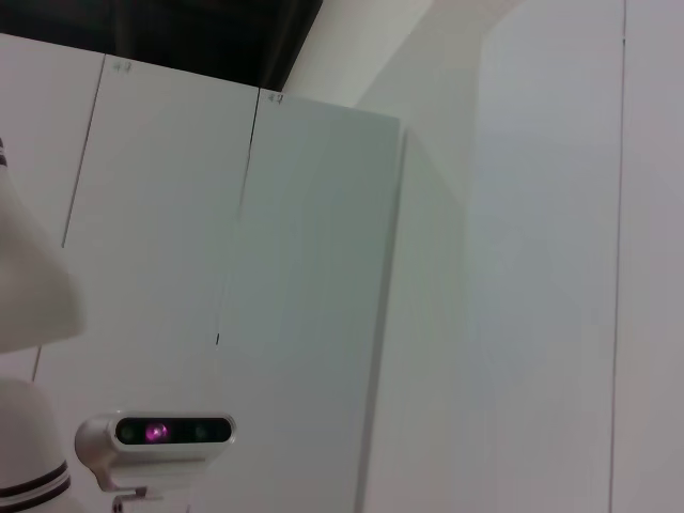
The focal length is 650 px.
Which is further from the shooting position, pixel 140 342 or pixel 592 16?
pixel 140 342

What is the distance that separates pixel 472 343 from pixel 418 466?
263mm

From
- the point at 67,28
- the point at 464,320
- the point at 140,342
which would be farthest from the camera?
the point at 67,28

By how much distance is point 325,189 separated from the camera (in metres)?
1.392

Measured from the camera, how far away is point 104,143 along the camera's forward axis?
134.8cm

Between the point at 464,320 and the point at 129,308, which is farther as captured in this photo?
the point at 129,308

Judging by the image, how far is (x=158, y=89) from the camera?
4.504 feet

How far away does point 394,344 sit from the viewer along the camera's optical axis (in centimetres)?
128.8

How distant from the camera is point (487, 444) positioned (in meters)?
0.911

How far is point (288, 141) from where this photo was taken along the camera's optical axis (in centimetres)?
139.5

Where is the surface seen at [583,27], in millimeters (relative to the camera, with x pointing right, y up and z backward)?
(300, 298, -840)

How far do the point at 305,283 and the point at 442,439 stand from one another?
1.545 ft

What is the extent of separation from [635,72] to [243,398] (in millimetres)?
939

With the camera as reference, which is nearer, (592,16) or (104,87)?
(592,16)

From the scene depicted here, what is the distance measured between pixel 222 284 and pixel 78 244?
29.8cm

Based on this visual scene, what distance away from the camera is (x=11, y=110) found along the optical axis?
132.4 centimetres

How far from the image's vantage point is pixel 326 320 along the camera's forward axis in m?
1.359

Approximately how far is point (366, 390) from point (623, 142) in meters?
0.786

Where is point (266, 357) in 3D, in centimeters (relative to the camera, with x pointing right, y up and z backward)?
(-17.1, -20.4, -133.8)

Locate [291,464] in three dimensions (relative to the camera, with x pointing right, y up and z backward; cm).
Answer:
(-11.8, -41.8, -132.0)

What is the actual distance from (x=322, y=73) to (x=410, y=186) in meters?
1.084

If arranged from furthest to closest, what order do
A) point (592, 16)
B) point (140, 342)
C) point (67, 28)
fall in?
1. point (67, 28)
2. point (140, 342)
3. point (592, 16)

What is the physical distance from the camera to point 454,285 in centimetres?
107.6
